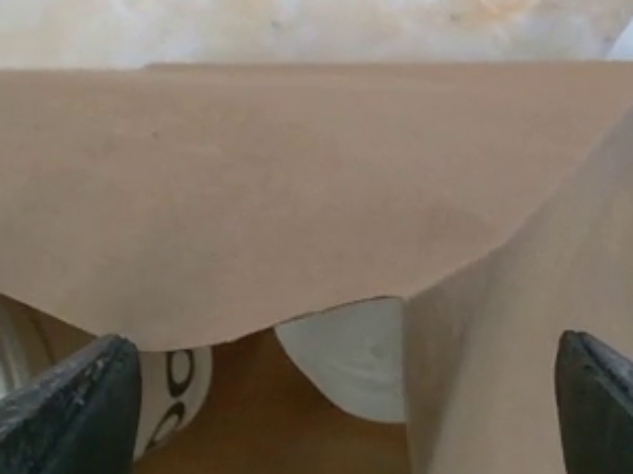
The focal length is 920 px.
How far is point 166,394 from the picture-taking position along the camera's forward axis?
0.28m

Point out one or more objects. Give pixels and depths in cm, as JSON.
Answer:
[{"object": "cup", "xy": [172, 390], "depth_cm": 28.9}]

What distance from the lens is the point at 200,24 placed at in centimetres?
51.8

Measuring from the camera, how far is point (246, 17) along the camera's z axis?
517 mm

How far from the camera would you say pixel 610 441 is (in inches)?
4.60

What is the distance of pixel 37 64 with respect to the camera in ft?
1.70
